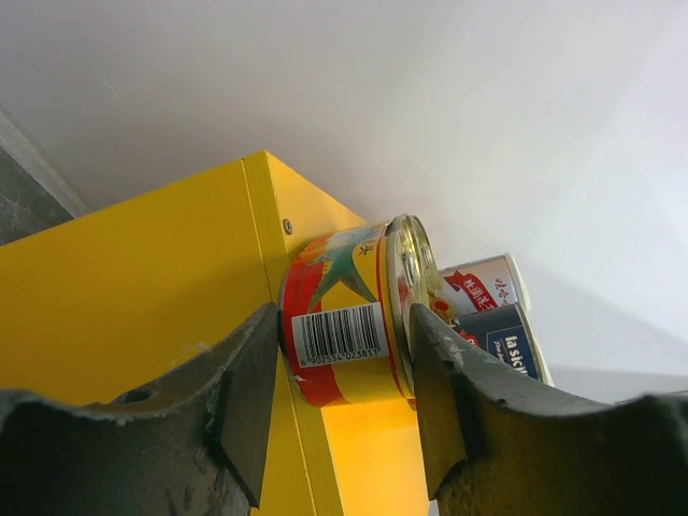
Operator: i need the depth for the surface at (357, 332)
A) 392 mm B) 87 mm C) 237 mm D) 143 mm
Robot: D)
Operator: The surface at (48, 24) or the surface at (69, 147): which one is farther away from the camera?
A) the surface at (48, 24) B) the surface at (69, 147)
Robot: B)
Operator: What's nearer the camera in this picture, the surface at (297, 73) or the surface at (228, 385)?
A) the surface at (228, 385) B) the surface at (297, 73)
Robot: A)
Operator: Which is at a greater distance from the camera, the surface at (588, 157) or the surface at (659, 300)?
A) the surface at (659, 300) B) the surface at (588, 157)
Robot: A)
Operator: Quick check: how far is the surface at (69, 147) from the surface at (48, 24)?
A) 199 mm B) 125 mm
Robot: B)
